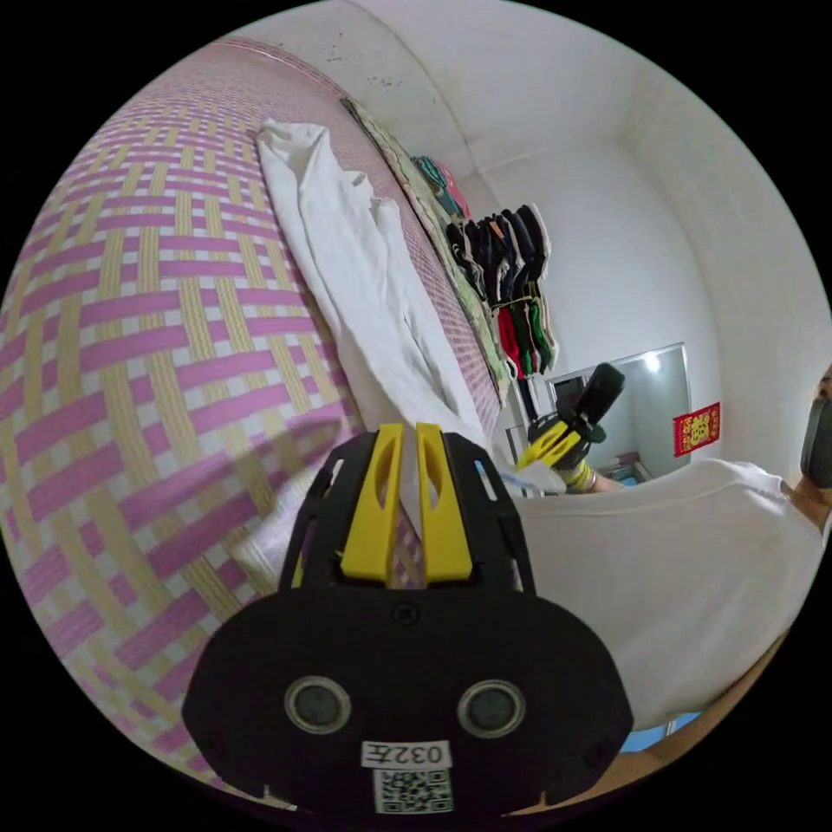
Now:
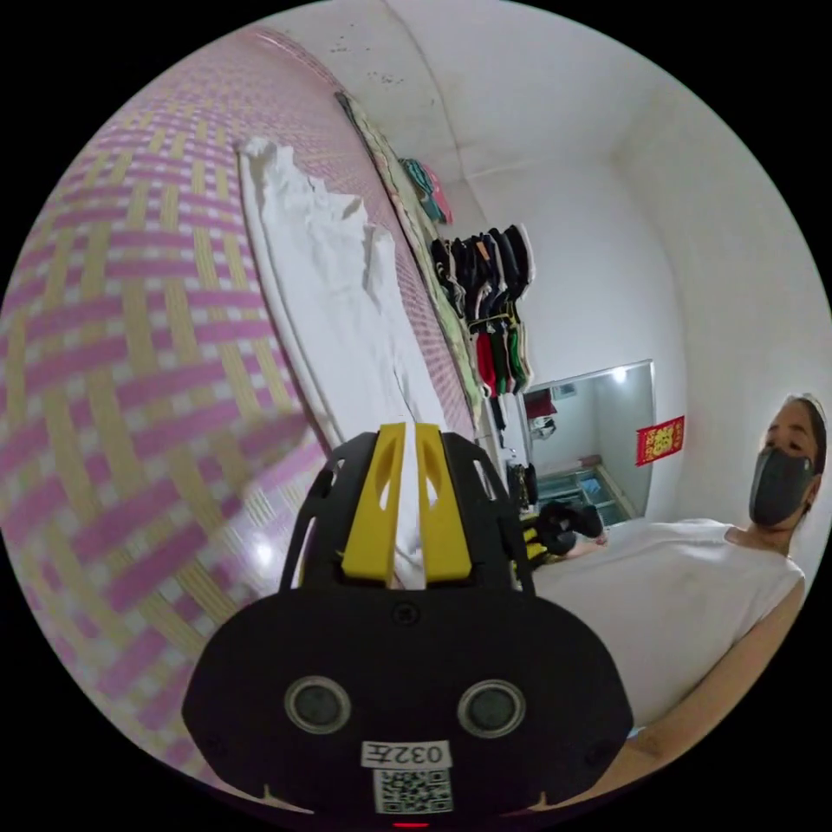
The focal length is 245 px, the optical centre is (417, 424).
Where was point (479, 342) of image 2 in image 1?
[501, 318]
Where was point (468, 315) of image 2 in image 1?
[490, 297]
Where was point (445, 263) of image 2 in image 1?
[461, 244]
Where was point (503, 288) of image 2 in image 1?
[521, 265]
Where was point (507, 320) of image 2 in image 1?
[529, 300]
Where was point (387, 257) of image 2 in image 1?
[394, 221]
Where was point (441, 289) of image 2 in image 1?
[459, 269]
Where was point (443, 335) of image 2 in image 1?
[463, 311]
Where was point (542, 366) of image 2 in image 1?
[572, 352]
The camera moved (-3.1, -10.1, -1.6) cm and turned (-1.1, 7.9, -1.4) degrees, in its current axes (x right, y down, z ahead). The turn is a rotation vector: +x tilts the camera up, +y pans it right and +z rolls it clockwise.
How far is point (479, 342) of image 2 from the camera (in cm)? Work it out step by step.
Same point in image 1: (501, 318)
Lens distortion: too large to triangulate
Depth by eye ≈ 90.8 cm
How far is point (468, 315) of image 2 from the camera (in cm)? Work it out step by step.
Same point in image 1: (490, 297)
Lens distortion: too large to triangulate
Depth by eye ≈ 108.8 cm
